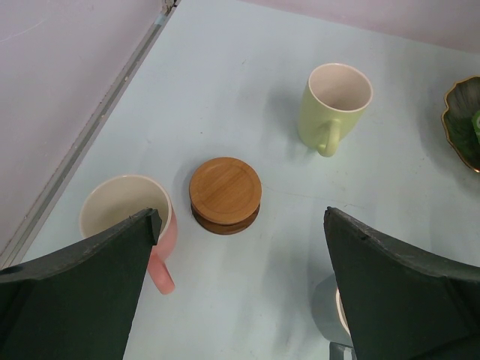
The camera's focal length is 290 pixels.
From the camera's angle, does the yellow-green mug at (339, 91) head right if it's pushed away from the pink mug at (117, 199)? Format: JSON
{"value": "yes"}
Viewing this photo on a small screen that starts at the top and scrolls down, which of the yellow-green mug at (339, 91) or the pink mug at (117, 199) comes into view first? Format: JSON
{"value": "the yellow-green mug"}
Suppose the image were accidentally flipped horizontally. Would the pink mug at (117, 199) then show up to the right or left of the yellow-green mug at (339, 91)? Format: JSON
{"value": "right"}
